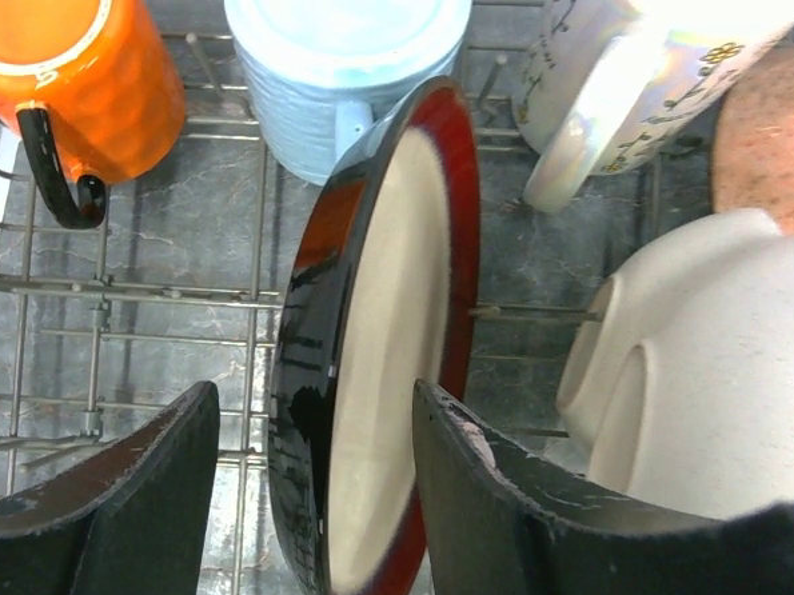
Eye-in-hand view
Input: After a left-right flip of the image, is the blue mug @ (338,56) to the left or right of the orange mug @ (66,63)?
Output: left
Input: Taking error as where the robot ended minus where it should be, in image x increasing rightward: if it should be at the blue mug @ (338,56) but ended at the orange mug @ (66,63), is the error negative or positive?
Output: negative
